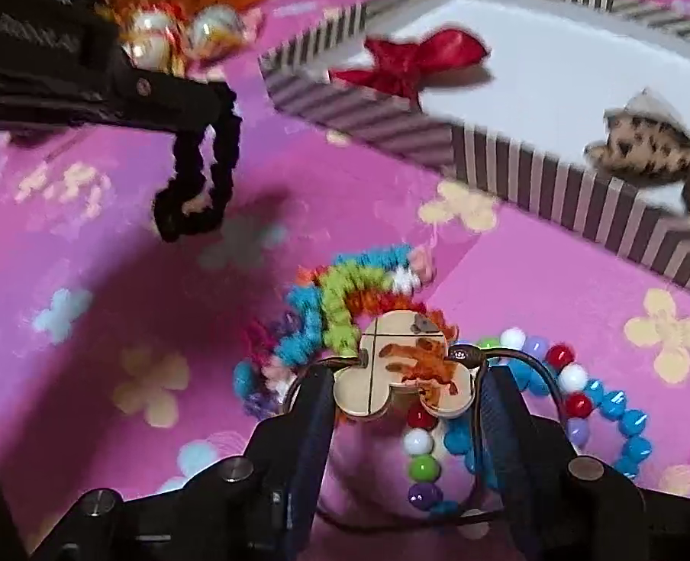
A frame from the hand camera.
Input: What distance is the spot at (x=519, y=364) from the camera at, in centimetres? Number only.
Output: 14.9
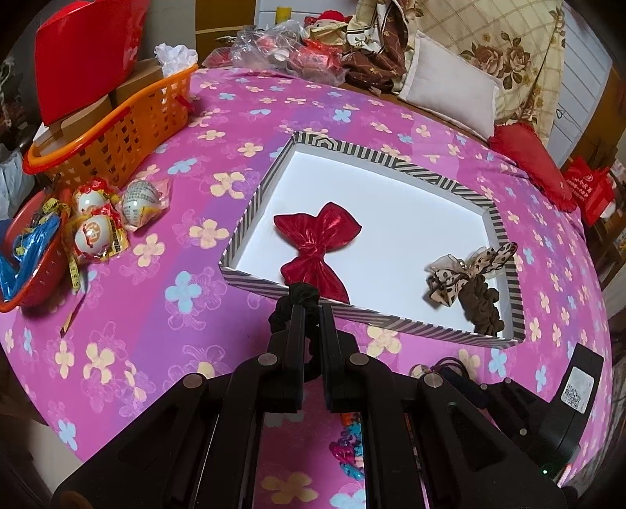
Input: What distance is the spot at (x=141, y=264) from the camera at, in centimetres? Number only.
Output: 21.0
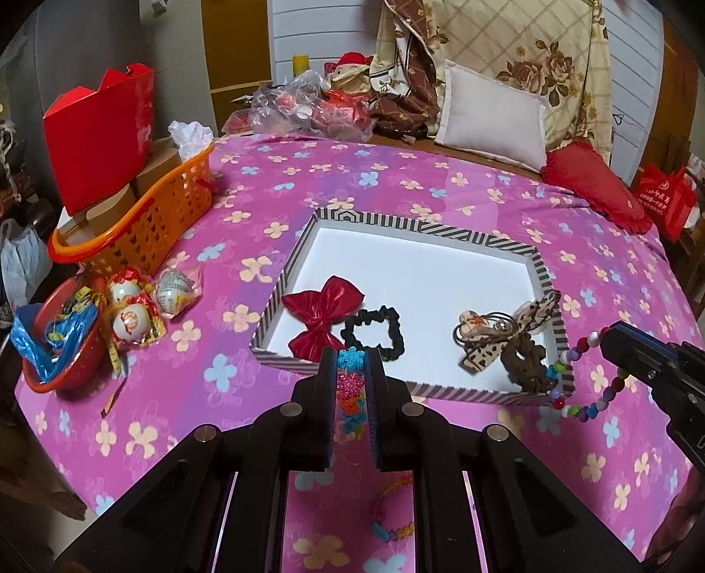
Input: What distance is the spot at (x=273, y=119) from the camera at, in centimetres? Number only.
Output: 67.1
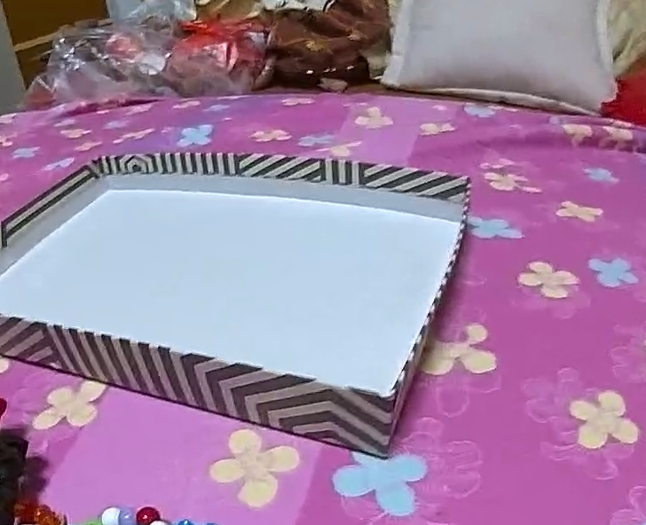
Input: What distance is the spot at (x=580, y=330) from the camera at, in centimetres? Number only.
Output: 28.8
